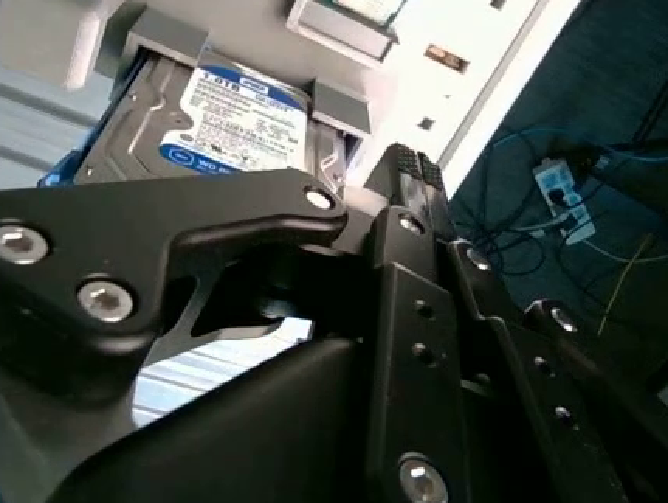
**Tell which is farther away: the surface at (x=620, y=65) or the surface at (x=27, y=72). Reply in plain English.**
For the surface at (x=620, y=65) versus the surface at (x=27, y=72), the deeper object is the surface at (x=620, y=65).

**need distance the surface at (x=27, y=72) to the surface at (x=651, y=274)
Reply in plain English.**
Straight-line distance, the surface at (x=27, y=72) to the surface at (x=651, y=274): 159.6 cm.

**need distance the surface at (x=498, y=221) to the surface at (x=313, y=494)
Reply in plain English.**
The straight-line distance between the surface at (x=498, y=221) and the surface at (x=313, y=494) is 139.8 cm.

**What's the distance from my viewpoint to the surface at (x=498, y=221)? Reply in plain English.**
The surface at (x=498, y=221) lies at roughly 140.8 cm from the camera.

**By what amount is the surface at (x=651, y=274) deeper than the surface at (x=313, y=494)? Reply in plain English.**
Along the optical axis, the surface at (x=651, y=274) is offset behind the surface at (x=313, y=494) by 143.8 cm.

